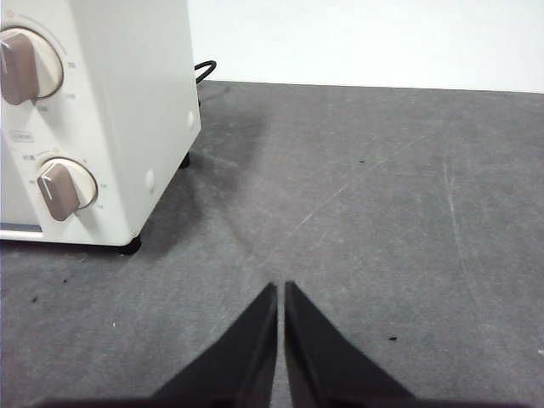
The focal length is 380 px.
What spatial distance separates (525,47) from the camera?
1.987 feet

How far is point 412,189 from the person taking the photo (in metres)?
0.393

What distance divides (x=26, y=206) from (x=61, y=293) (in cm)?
6.5

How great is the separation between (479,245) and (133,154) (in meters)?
0.282

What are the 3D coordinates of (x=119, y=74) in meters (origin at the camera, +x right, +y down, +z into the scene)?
(-0.098, -0.079, 0.236)

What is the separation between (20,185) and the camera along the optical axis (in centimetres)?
25.1

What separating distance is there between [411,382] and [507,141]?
39.4cm

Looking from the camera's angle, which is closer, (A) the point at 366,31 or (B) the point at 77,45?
(B) the point at 77,45

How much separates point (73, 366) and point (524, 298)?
300mm

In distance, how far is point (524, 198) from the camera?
383 mm

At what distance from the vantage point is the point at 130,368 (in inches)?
8.80

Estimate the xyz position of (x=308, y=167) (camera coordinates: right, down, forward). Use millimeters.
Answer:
(34, -39, 427)

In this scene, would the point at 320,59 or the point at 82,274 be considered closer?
the point at 82,274

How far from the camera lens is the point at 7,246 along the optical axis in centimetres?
30.7

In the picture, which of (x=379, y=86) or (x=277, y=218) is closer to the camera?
(x=277, y=218)

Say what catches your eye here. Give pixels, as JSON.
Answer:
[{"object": "black cable", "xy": [205, 70]}]

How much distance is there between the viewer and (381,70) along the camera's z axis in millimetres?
650

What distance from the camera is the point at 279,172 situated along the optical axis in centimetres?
41.7
